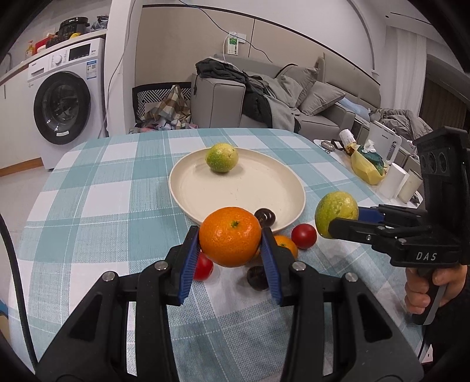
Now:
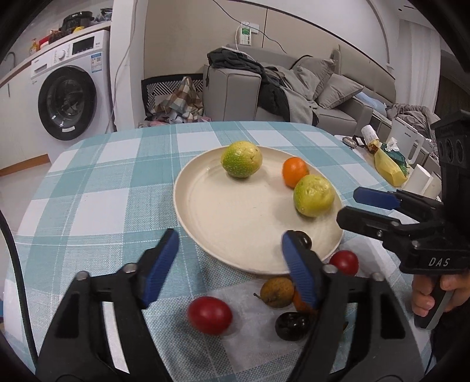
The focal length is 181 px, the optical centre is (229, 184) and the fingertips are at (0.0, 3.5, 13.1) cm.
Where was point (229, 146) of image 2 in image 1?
[212, 147]
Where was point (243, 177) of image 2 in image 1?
[223, 171]
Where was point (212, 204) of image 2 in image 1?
[198, 191]
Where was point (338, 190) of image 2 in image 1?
[305, 183]
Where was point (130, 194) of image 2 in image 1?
[132, 185]
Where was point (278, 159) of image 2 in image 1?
[253, 158]
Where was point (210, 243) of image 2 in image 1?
[200, 219]
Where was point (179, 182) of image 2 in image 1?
[172, 175]
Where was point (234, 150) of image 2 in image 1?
[215, 150]
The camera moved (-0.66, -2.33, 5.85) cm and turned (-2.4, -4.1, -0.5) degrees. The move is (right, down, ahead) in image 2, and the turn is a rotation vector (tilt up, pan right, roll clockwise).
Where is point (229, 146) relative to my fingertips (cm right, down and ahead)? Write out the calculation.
In image 1: (212, 147)
Lens distortion: small
With the camera's turn undone = (212, 147) rotated by (2.4, 4.1, 0.5) degrees = (225, 139)
Disparity in y = 139 − 146 = -7 px, too small to triangulate
Depth ≈ 22.3 cm
Right of the camera = (x − centre x) × depth / focal length = (229 − 229) × 22.3 / 181 = 0.0 cm
Down from the camera = (y − centre y) × depth / focal length = (146 − 184) × 22.3 / 181 = -4.7 cm
From the fingertips = (right, down, depth) − fingertips = (0.0, -4.7, 22.3) − (0.0, 3.5, 13.1) = (0.0, -8.2, 9.2) cm
Between the fingers? no
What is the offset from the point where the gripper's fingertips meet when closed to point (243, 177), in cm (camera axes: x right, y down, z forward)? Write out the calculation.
In image 1: (223, 171)
Lens distortion: too large to triangulate
Depth ≈ 23.4 cm
Right of the camera = (x − centre x) × depth / focal length = (243 − 229) × 23.4 / 181 = 1.8 cm
Down from the camera = (y − centre y) × depth / focal length = (177 − 184) × 23.4 / 181 = -0.9 cm
From the fingertips = (right, down, depth) − fingertips = (1.8, -0.9, 23.4) − (0.0, 3.5, 13.1) = (1.8, -4.4, 10.3) cm
Between the fingers? no
